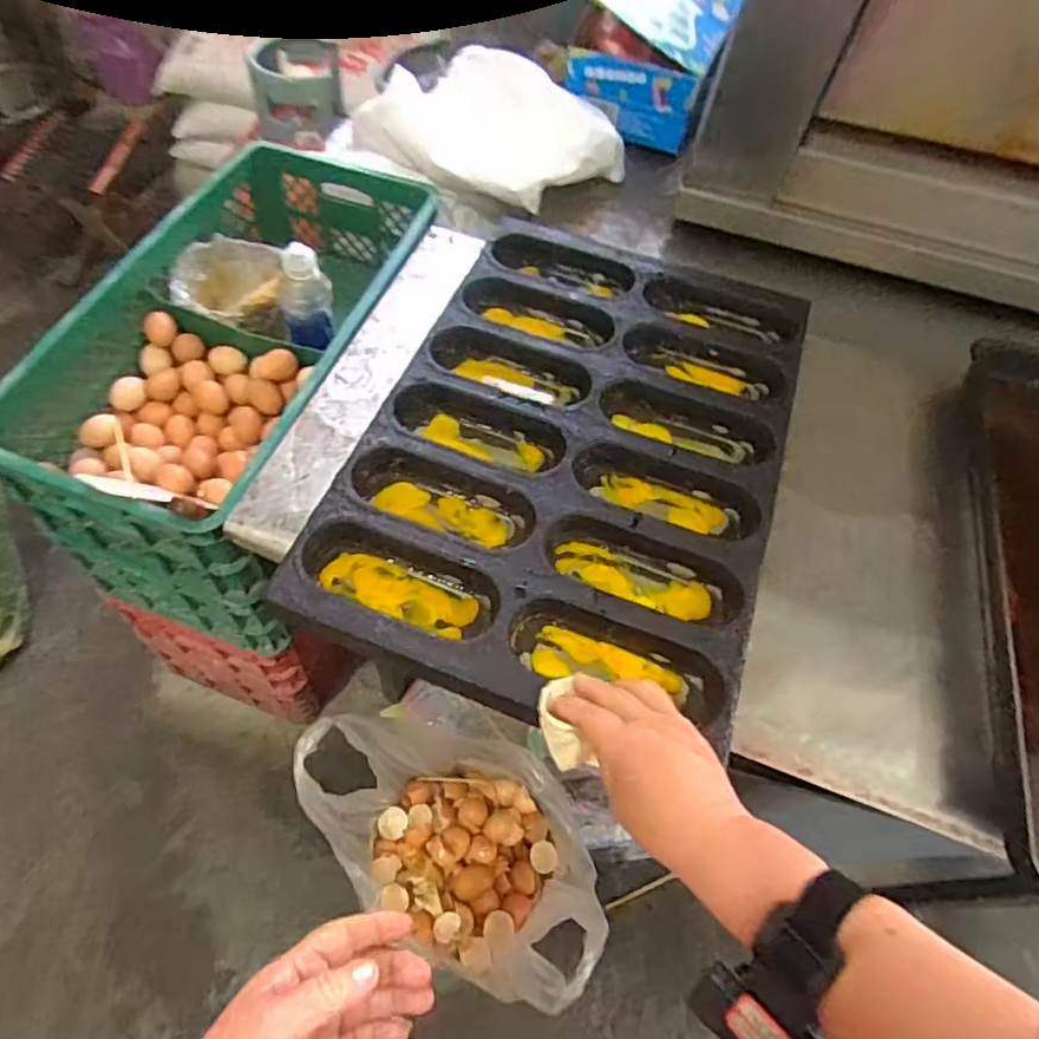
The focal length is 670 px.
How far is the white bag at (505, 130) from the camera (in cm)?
100.5
